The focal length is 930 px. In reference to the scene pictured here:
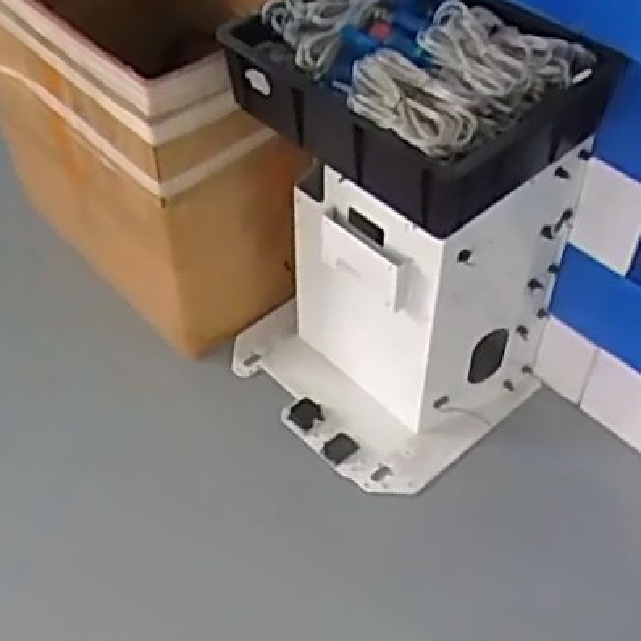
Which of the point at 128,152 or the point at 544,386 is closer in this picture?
the point at 128,152

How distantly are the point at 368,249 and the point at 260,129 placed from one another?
20.3 centimetres

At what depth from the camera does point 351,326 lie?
1.403m

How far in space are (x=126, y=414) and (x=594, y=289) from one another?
0.721 meters

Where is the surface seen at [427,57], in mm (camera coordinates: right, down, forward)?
(114, -284, 1010)

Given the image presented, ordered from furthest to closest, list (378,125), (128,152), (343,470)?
(343,470), (128,152), (378,125)

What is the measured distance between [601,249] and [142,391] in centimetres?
71.5

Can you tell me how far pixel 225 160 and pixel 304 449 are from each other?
470mm

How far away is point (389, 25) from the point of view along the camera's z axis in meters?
1.067

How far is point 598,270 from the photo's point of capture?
1247mm

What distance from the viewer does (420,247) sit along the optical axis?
116.1 cm

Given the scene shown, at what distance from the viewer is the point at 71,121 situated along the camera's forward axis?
131.8cm

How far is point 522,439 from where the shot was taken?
140.9 cm

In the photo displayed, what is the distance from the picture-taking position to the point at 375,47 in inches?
40.76

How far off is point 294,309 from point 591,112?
618mm

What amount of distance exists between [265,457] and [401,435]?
0.212 m

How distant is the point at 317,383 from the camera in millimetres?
1460

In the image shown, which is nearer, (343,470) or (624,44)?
(624,44)

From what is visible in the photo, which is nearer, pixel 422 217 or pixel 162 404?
pixel 422 217

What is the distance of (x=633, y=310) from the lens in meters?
1.242

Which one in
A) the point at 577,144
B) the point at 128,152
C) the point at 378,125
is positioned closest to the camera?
the point at 378,125

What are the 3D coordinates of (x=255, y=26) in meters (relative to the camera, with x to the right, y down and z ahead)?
(-0.081, -0.364, 1.150)

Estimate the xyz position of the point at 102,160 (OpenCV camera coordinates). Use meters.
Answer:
(-0.312, -0.228, 1.313)
